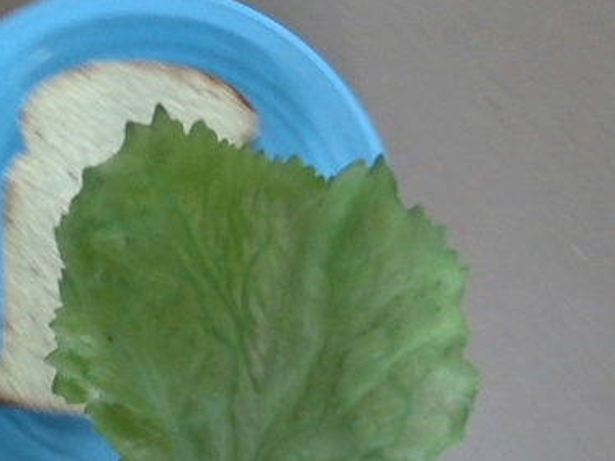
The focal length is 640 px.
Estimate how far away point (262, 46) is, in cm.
22.9
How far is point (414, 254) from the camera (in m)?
0.14
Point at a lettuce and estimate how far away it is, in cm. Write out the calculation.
Location: (260, 322)
Opposite edges: (105, 438), (460, 303)
Apparent size = sqrt((460 - 105)^2 + (438 - 303)^2) = 380 px
True size: about 8.6 cm
Depth = focal length * true size / apparent size = 640 * 8.6 / 380 = 14.5 cm
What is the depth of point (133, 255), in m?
0.14
